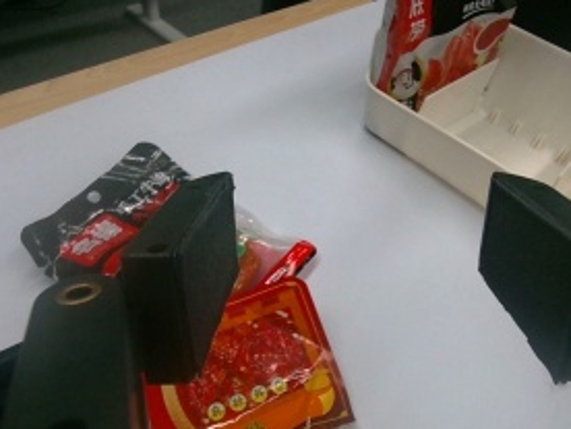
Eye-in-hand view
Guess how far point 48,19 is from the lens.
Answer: 1.85 metres
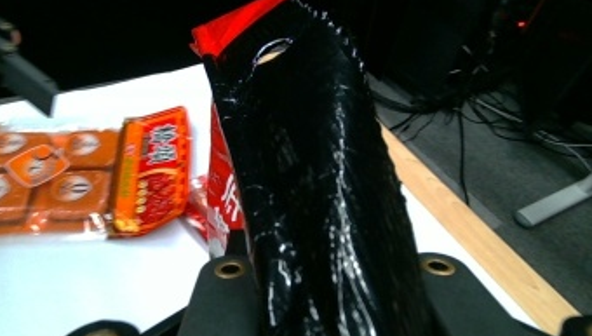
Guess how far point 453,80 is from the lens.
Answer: 1.73 metres
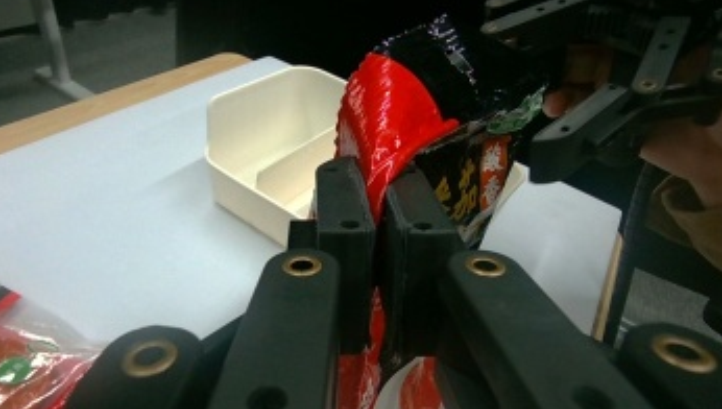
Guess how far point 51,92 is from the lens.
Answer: 1.66 metres
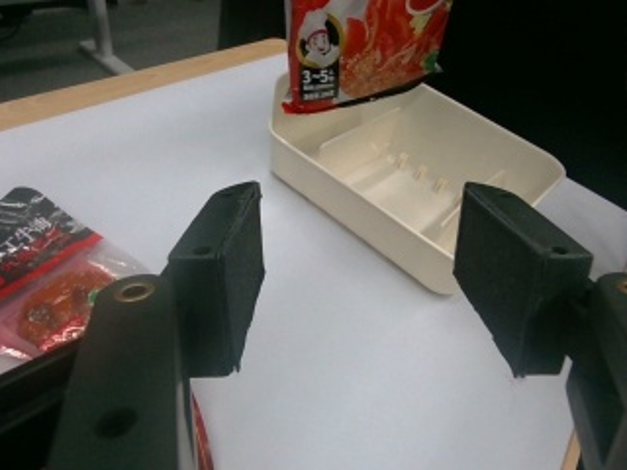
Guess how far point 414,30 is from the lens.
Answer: 0.35 metres
